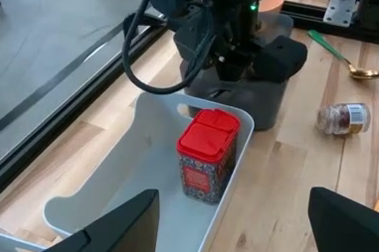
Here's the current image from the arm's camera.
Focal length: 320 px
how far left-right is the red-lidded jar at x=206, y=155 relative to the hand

1.1cm to the left

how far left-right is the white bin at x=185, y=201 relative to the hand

3.5cm to the left

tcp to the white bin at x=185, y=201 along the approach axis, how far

22.4cm

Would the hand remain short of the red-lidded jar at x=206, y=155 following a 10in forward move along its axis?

No

